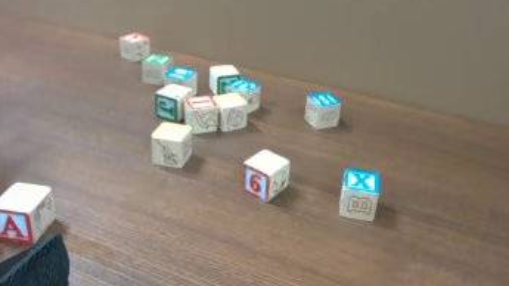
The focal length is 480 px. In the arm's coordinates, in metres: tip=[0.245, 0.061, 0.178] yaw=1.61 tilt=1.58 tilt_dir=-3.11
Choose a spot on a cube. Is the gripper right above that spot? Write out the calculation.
Cube: at (21, 213)
Spot straight below the gripper: below the picture
Offset right in the picture ≈ -0.178 m
Offset up in the picture ≈ 0.195 m
Picture right, in the arm's axes = (cos(yaw), sin(yaw)) = (cos(1.61), sin(1.61)) = (-0.039, 0.999)
Picture up, in the arm's axes = (-sin(yaw), cos(yaw)) = (-0.999, -0.039)
Move = offset right * picture right + offset up * picture up = -0.178 * (-0.039, 0.999) + 0.195 * (-0.999, -0.039) = (-0.188, -0.185) m
Goal = tip + move = (0.245, 0.061) + (-0.188, -0.185) = (0.057, -0.124) m
Distance to move = sqrt((-0.188)^2 + (-0.185)^2) = 0.264 m
Lined up (within 0.02 m)? 0.264 >= 0.02, so no
